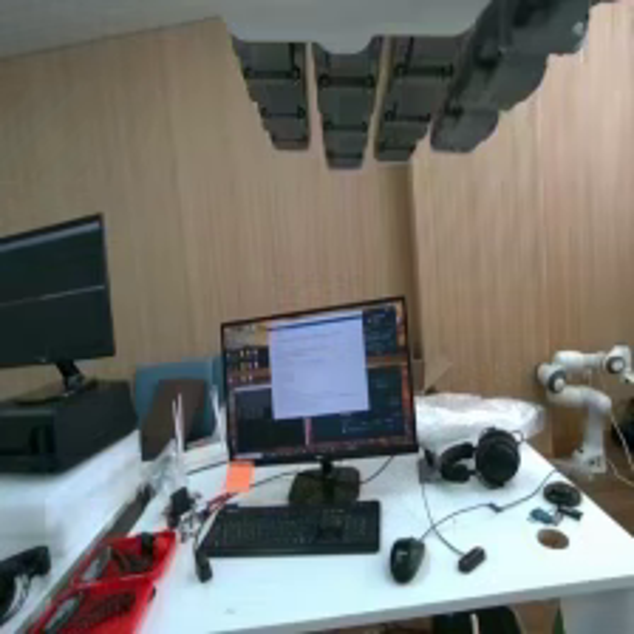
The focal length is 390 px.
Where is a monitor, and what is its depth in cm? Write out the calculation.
Position in the image: (324, 386)
Endpoints: (227, 404), (411, 390)
Size in the image = sqrt((411 - 227)^2 + (404 - 390)^2) = 185 px
Real size ≈ 52.1 cm
Distance = focal length * real size / size in the image = 390 * 52.1 / 185 = 109.8 cm
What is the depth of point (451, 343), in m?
2.597
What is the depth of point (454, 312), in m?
2.588
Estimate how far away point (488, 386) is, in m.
2.598
